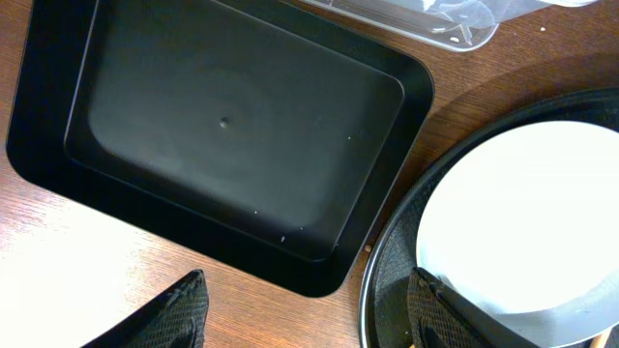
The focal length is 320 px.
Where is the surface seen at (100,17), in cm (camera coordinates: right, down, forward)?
(-16.5, -12.4, 24.4)

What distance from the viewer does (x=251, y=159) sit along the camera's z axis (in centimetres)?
26.0

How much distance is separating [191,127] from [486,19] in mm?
238

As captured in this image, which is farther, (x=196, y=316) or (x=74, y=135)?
(x=74, y=135)

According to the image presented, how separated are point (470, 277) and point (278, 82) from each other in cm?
23.0

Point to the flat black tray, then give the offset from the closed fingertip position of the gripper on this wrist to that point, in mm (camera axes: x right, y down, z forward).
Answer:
(222,126), offset (-70, -74, 161)

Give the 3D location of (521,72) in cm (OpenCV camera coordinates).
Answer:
(16.1, -7.8, 23.6)

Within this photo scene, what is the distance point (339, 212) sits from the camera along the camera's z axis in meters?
0.27

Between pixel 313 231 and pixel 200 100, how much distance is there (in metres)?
0.14

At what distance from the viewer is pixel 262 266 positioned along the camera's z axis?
25.4cm

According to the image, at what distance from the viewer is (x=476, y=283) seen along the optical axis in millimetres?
269

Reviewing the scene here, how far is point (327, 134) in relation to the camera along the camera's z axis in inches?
9.94

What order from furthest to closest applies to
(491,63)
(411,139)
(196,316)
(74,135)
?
1. (74,135)
2. (491,63)
3. (411,139)
4. (196,316)

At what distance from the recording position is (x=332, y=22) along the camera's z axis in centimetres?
19.7

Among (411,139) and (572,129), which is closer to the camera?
(411,139)

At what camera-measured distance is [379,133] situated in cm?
25.0

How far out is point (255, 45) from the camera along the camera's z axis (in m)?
0.24

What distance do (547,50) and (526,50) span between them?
0.01 m
